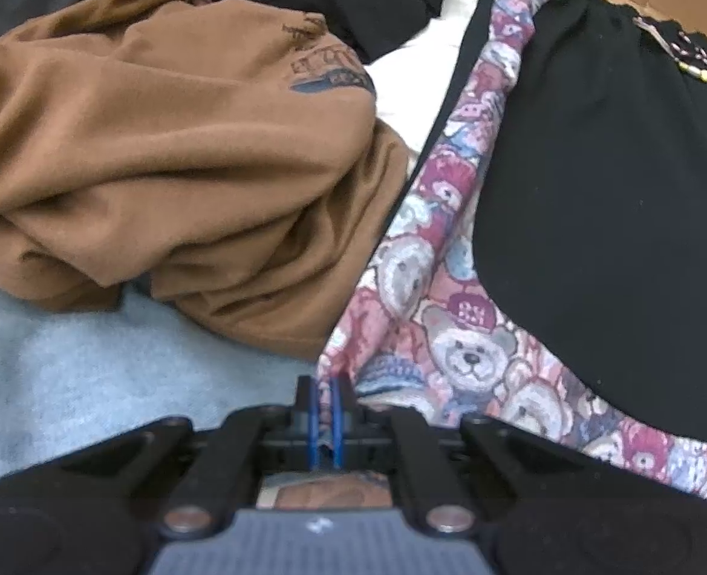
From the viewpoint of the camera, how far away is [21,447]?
102mm

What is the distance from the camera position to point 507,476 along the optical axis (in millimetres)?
71

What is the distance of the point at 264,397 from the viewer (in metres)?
0.179

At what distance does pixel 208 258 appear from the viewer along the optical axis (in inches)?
5.97

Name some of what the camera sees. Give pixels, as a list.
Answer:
- bear cloth (444,338)

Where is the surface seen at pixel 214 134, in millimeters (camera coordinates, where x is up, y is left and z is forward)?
(53, 47, 143)

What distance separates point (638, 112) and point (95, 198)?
0.388 metres

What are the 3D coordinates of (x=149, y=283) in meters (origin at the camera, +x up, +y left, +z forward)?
(0.001, 0.086, 0.176)

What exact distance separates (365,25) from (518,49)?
0.114m

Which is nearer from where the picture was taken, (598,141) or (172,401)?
(172,401)

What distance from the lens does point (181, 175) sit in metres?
0.140

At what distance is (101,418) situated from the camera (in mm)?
123

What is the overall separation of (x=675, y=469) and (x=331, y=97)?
29.3 centimetres

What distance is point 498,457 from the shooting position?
0.079 m

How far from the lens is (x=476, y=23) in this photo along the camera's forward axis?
29.8 cm

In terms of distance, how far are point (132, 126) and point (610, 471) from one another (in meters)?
0.163

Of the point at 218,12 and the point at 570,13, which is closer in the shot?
the point at 218,12

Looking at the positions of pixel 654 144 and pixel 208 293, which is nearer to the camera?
pixel 208 293
